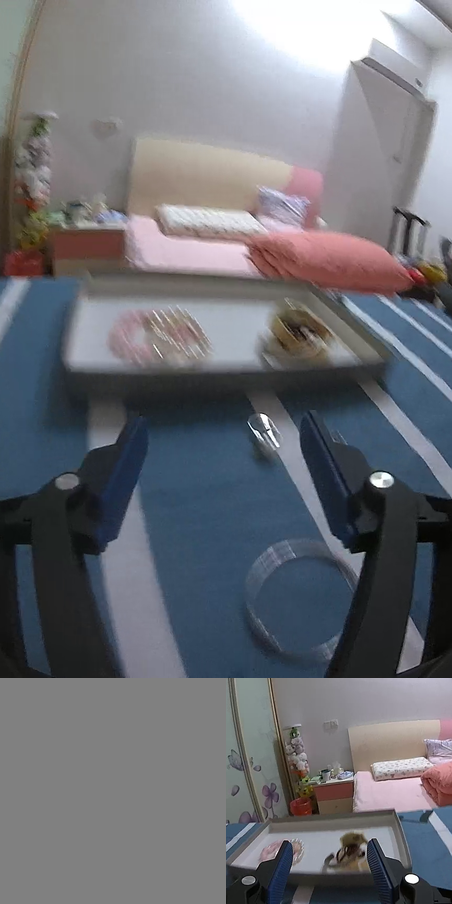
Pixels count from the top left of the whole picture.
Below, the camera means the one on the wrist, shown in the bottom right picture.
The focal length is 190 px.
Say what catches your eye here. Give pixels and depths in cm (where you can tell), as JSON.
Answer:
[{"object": "nightstand", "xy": [333, 794], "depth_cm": 208.0}, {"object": "tray", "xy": [402, 843]}]

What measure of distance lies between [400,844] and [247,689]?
2033mm

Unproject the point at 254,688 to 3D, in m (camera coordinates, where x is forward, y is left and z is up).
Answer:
(1.721, 0.937, 1.173)

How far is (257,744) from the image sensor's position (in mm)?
1766

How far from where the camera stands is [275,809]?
78.46 inches

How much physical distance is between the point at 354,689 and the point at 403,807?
1.626 metres

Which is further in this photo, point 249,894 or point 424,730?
point 424,730

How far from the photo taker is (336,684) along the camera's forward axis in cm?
205.3

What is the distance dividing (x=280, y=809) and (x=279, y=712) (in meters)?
1.266

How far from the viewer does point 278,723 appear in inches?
87.63

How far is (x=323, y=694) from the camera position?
82.81 inches

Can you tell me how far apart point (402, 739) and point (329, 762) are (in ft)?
3.159

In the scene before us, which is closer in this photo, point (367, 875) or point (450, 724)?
point (367, 875)

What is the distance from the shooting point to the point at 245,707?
5.089 feet

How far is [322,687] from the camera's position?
2.080m

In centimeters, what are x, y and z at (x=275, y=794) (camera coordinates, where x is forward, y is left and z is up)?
(204.0, 73.1, -3.1)

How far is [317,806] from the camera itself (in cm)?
224.7

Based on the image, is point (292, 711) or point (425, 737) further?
point (292, 711)
